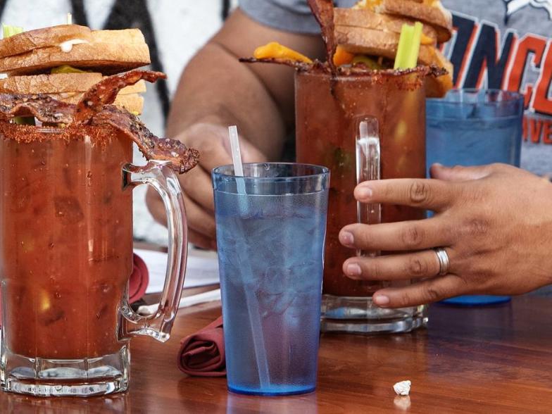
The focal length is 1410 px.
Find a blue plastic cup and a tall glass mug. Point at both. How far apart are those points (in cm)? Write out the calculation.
Blue plastic cup: at (271, 273), depth: about 104.1 cm
Tall glass mug: at (74, 258), depth: about 102.2 cm
Difference in the image plane: about 14.5 cm
Depth difference = 104.1 - 102.2 = 1.9 cm
Total distance = sqrt(difference in the image plane^2 + depth difference^2) = sqrt(14.5^2 + 1.9^2) = 14.6 cm
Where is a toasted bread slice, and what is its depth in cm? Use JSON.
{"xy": [82, 55], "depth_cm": 102.7}
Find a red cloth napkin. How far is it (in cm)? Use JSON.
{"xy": [203, 352], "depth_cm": 111.4}
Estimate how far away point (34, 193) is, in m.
1.020
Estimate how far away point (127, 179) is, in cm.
104.0
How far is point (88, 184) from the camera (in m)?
1.018
